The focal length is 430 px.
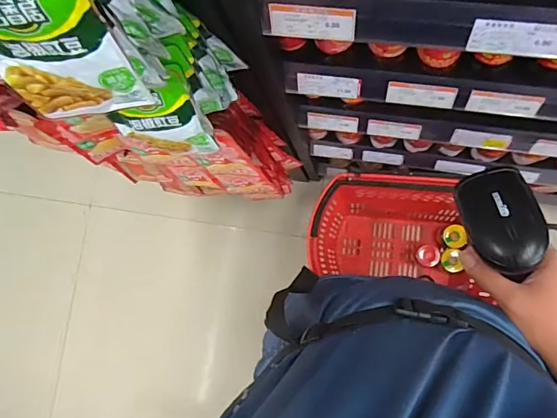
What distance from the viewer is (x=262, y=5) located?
0.485m

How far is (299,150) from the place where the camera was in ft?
3.277

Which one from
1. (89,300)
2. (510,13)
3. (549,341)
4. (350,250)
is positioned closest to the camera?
(549,341)

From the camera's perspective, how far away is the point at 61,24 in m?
0.316

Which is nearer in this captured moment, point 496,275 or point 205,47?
point 496,275

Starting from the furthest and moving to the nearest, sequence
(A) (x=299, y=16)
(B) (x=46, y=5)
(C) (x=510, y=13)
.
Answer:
(A) (x=299, y=16), (C) (x=510, y=13), (B) (x=46, y=5)

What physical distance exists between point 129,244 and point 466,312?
1.364 meters

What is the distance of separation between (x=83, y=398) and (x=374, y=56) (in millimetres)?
1384

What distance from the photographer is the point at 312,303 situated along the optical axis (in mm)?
467

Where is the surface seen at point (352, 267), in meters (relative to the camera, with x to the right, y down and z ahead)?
(0.221, 0.175, 1.271)

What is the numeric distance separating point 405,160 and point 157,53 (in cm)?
70.6

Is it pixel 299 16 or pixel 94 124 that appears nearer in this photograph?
pixel 299 16

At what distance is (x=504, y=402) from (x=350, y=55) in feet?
1.594

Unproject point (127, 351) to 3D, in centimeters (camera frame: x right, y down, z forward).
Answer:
(-53.2, 50.6, 151.8)

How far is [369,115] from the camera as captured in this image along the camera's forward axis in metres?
0.771

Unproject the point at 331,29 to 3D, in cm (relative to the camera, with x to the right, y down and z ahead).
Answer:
(5.9, -20.0, 48.6)

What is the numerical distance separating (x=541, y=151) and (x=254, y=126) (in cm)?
50.7

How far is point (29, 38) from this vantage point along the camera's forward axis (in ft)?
1.076

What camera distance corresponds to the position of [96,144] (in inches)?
29.98

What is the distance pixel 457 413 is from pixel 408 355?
2.06 inches

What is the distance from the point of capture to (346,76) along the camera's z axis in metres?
0.630

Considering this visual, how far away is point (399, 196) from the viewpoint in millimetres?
1069

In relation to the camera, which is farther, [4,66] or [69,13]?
[4,66]
